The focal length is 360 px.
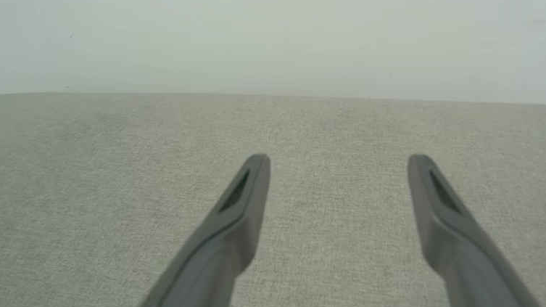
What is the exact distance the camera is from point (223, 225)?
0.084 meters

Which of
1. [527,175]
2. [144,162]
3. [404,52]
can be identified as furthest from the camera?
[404,52]

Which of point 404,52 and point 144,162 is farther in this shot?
point 404,52

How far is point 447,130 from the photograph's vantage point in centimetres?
38.7

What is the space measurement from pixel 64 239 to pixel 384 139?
31.0 cm

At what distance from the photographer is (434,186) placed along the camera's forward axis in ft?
0.306

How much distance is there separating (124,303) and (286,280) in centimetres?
11.3

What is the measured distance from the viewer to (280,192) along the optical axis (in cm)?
32.9

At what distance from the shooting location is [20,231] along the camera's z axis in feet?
1.103

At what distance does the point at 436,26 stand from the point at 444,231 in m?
0.581

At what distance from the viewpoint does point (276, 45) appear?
25.91 inches

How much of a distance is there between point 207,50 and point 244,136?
348 mm

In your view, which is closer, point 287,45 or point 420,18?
point 420,18

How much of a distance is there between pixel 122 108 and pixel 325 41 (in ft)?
1.124

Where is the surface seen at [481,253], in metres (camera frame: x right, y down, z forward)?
(0.046, 0.022, 0.073)

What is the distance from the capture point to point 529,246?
247 millimetres

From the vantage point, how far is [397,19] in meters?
0.571

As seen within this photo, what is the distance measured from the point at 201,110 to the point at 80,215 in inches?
7.93

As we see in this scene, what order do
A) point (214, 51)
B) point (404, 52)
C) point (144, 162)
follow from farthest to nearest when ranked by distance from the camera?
point (214, 51), point (404, 52), point (144, 162)

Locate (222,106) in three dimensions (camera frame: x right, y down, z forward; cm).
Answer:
(-6.6, -6.5, 50.0)

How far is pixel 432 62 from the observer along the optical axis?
1.947 feet

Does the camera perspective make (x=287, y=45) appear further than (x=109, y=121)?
Yes

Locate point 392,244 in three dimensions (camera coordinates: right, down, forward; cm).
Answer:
(9.2, 7.1, 26.6)
